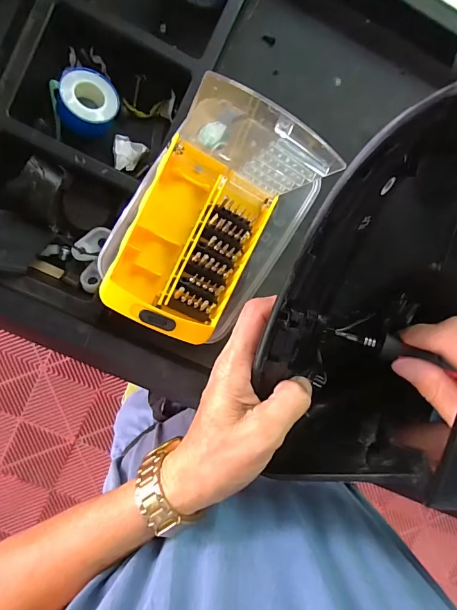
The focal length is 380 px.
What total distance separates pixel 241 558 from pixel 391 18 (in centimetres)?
45.4

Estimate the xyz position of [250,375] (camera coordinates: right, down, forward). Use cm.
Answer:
(1.3, 4.3, 23.2)

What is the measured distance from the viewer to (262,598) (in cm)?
21.5

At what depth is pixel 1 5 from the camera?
0.29 m

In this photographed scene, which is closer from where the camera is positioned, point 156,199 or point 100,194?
point 156,199

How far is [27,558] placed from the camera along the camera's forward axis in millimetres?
249

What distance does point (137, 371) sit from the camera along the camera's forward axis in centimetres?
33.5

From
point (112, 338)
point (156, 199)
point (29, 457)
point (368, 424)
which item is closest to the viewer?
point (368, 424)

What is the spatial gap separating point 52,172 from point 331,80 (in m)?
0.27

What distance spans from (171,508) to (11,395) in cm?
132.1

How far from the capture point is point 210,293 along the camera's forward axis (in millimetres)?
290

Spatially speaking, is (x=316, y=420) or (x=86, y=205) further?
(x=86, y=205)

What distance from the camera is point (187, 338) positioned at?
289 millimetres

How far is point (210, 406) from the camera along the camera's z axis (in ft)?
0.77

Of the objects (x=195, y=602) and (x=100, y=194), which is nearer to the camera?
(x=195, y=602)

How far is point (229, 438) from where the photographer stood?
8.72 inches

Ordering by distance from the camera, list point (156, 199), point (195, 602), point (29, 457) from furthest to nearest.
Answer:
point (29, 457)
point (156, 199)
point (195, 602)

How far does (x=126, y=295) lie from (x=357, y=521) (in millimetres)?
246

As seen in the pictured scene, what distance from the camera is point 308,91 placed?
36.2cm

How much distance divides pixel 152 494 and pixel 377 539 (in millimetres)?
174

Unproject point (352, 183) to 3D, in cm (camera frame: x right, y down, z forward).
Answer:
(5.6, -5.5, 17.1)

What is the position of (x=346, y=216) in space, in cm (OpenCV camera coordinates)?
(5.7, -4.3, 18.6)

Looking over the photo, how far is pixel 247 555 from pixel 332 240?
200 millimetres
